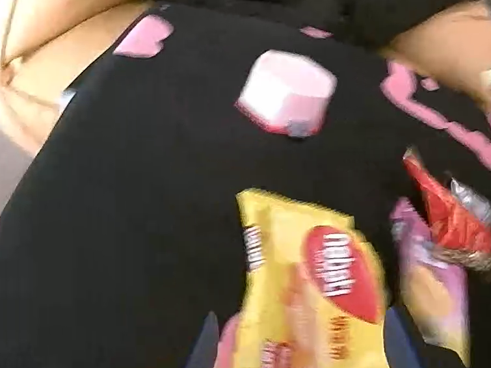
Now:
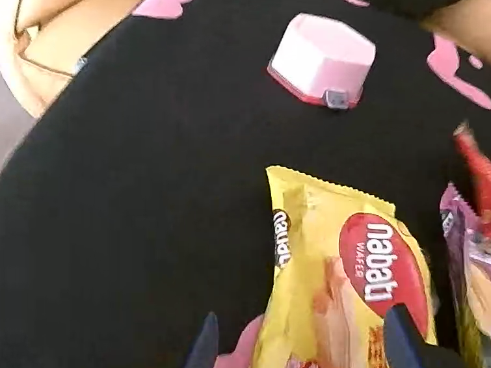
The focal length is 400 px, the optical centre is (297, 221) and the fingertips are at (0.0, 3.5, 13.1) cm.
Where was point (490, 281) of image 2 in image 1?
[438, 281]
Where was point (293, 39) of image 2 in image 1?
[260, 76]
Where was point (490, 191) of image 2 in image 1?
[438, 205]
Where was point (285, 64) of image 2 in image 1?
[253, 98]
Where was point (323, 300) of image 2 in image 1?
[290, 296]
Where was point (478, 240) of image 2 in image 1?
[430, 248]
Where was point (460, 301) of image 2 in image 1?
[411, 296]
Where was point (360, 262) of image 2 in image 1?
[319, 266]
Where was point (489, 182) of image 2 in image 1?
[436, 197]
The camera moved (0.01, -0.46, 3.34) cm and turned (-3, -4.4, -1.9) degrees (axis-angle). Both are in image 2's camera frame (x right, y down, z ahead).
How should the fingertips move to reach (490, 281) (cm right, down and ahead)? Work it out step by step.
Match in image 1: (438, 281)
Lens distortion: too large to triangulate
Estimated depth ≈ 17.7 cm
Right of the camera ≈ 9.4 cm
Down from the camera ≈ 2.9 cm
From the fingertips = (right, down, depth) − fingertips = (9.4, 2.9, 17.7) − (0.0, 3.5, 13.1) = (9.4, -0.6, 4.6) cm
If I closed now, would that point be between the fingertips? no
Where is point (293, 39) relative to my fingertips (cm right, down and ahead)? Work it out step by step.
Match in image 1: (260, 76)
Lens distortion: too large to triangulate
Estimated depth ≈ 22.5 cm
Right of the camera ≈ -0.2 cm
Down from the camera ≈ -11.0 cm
From the fingertips = (right, down, depth) − fingertips = (-0.2, -11.0, 22.5) − (0.0, 3.5, 13.1) = (-0.2, -14.5, 9.4) cm
If I closed now, would that point be between the fingertips? no
